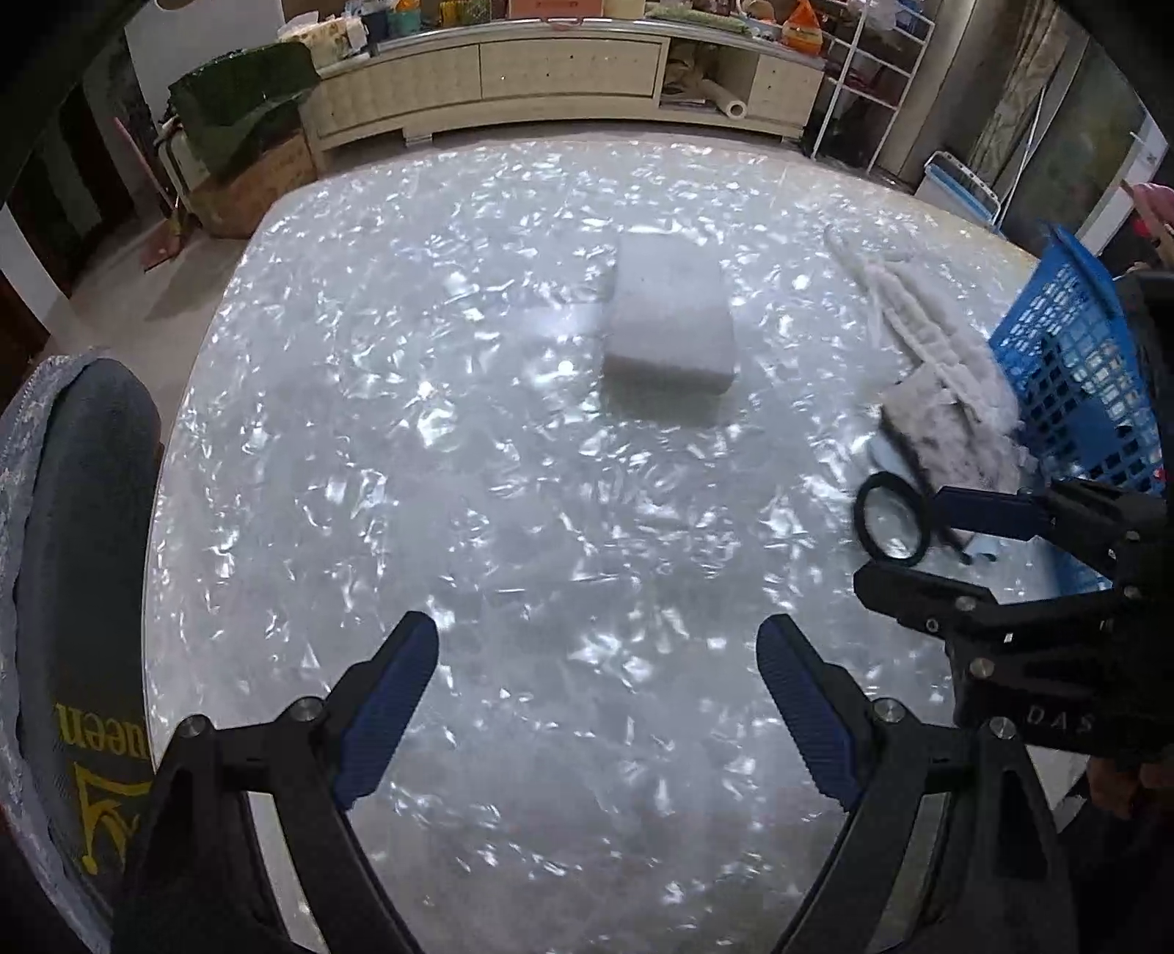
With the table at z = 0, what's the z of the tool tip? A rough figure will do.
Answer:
The tips are 3 centimeters up.
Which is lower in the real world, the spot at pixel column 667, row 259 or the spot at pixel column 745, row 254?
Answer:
It's the spot at pixel column 745, row 254.
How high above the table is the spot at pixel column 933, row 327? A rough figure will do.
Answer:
It's 2 centimeters up.
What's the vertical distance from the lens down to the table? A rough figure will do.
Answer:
The camera is at 17 centimeters.
